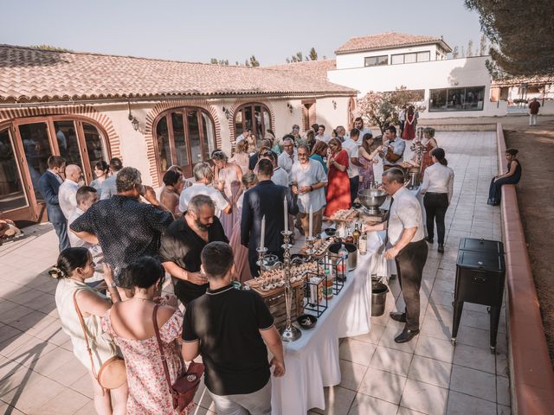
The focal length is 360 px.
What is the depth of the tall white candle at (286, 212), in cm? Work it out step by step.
Edge pixels: (286, 197), (286, 232)
Actual size ≈ 30.5 cm
Size in the image = 232 - 197 = 35 px
Depth = focal length · actual size / size in the image = 360 · 30.5 / 35 = 313.7 cm
